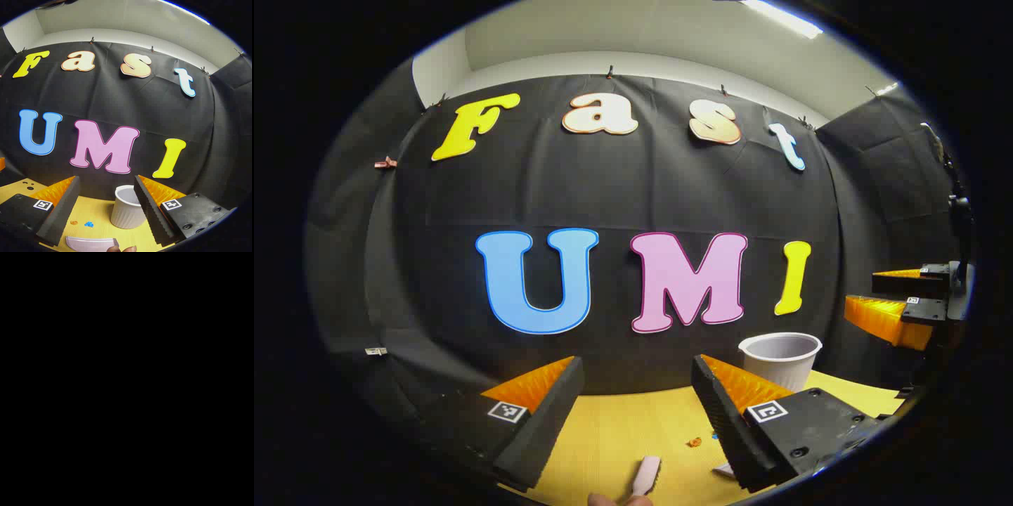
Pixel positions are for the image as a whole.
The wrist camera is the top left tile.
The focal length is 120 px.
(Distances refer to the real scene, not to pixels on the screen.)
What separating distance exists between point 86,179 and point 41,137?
15.23 inches

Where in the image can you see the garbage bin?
(126, 211)

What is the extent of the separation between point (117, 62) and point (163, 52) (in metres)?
0.435

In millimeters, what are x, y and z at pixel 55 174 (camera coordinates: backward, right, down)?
(-529, -420, 343)

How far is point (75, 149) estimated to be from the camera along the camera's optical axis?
0.552m

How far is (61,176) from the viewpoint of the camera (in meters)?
0.537

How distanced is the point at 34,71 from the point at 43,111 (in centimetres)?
35.7

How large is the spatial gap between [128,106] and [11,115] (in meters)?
0.732

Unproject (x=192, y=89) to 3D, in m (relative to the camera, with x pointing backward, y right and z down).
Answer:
(-0.682, 0.500, -0.298)

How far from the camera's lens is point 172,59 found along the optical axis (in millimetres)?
673

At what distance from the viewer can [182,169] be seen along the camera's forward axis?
0.659m

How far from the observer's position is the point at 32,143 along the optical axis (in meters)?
0.481

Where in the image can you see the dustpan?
[92,244]

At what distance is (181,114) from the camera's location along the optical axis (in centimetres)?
65.2

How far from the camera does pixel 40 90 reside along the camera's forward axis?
19.55 inches

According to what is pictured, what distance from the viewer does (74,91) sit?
546mm
